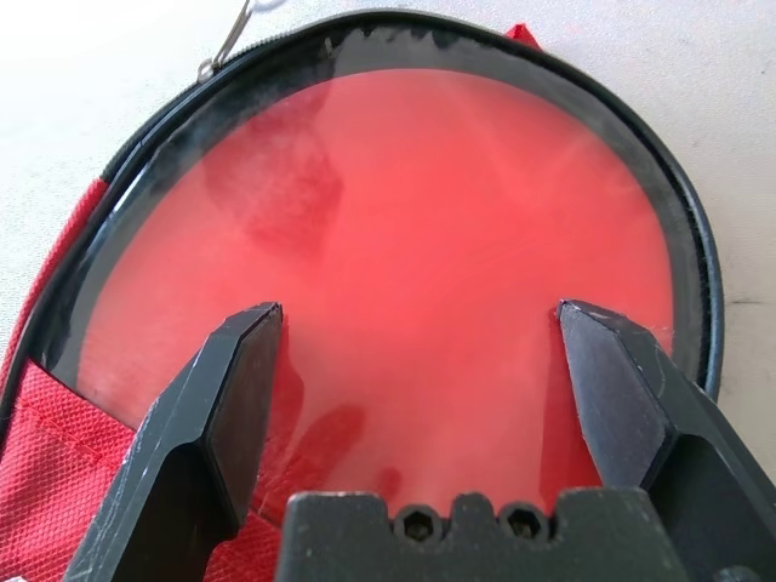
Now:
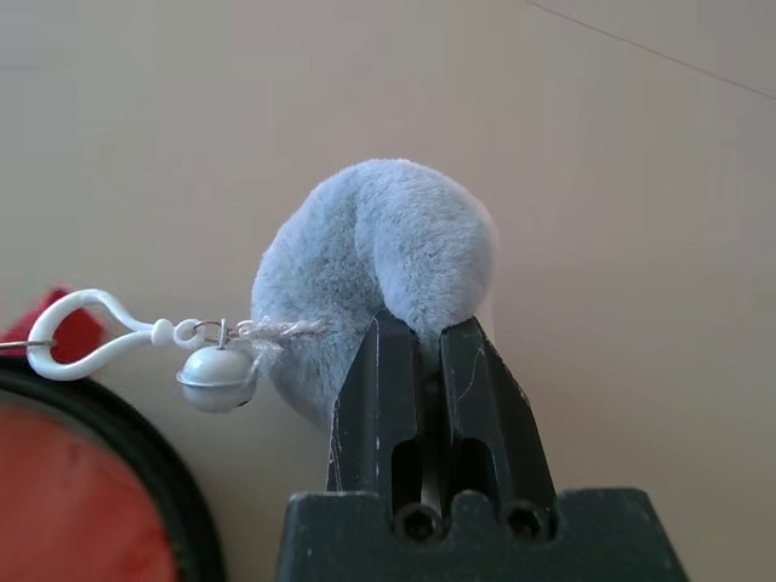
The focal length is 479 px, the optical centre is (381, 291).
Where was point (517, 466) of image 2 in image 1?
on the gripper
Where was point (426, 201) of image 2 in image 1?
out of view
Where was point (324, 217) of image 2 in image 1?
out of view
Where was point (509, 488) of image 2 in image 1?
on the gripper
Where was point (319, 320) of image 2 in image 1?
out of view
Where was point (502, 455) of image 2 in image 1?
on the gripper
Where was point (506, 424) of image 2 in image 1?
on the gripper
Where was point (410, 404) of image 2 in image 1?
on the gripper
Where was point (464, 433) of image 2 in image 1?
on the gripper
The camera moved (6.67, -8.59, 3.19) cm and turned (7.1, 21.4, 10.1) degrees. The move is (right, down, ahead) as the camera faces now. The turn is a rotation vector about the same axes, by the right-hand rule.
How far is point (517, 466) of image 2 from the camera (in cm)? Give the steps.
Same point in image 1: it moves with the camera, so can't triangulate
Depth ~ 7.9 cm
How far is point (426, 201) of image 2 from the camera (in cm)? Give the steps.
Same point in image 1: out of view, so can't triangulate
Depth ~ 12.9 cm
